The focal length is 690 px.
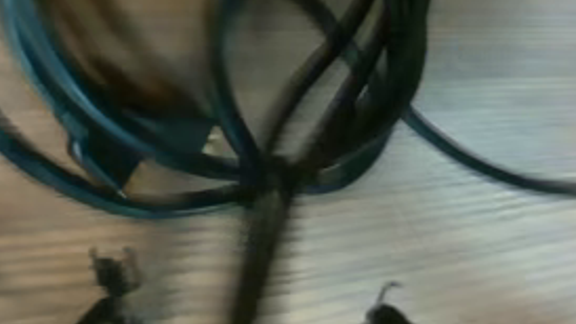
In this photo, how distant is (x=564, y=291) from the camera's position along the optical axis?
0.351 meters

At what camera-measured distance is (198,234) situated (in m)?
0.230

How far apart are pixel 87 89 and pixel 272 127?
6.3cm

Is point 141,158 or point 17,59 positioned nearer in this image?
point 17,59

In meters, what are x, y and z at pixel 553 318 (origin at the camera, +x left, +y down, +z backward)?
(-0.134, 0.078, -0.360)

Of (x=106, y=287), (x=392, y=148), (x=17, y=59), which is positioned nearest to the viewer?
(x=17, y=59)

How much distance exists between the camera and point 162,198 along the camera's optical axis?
21.6 cm

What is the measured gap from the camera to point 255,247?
24.5 cm

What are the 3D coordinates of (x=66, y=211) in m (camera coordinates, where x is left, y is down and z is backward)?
(0.067, 0.015, -0.204)

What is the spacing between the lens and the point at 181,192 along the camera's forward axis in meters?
0.219

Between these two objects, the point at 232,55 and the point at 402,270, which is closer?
the point at 232,55

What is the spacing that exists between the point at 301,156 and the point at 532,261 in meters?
0.150

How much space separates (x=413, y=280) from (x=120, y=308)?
0.124 m

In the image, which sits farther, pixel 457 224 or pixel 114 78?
pixel 457 224

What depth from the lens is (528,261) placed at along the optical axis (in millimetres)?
324

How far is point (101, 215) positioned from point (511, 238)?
0.607ft

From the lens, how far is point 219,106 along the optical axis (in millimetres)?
206

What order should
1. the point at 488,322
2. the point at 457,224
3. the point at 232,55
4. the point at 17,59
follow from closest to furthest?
the point at 17,59
the point at 232,55
the point at 457,224
the point at 488,322

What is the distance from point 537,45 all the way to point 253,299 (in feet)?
0.464

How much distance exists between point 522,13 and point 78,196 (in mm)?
164

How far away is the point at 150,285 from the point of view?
9.16 inches

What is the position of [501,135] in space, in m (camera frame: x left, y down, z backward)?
(-0.083, -0.011, -0.271)

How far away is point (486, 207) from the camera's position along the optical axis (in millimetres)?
290
